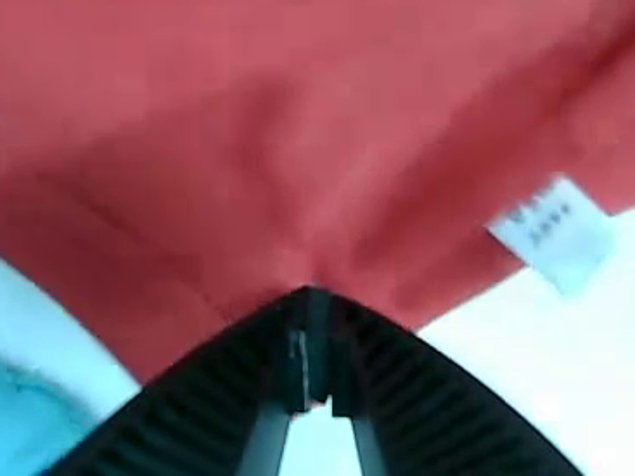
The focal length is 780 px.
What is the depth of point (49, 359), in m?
0.145
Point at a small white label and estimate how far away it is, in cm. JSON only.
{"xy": [554, 231], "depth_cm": 13.7}
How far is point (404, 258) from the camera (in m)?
0.140
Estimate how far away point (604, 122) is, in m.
0.128
